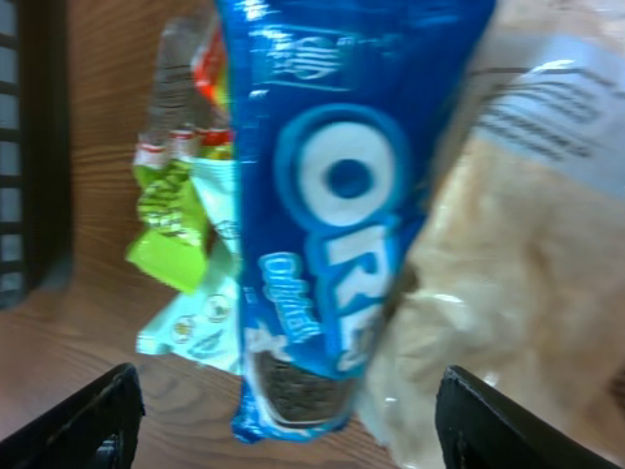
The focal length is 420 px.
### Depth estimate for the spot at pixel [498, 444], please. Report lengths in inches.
2.8 inches.

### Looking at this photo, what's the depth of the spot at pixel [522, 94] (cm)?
10.9 centimetres.

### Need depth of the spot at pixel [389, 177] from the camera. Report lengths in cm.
9.5 centimetres.

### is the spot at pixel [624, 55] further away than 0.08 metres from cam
Yep.

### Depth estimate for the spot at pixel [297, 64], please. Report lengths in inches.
3.1 inches.

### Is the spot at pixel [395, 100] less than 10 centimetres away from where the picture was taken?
Yep.

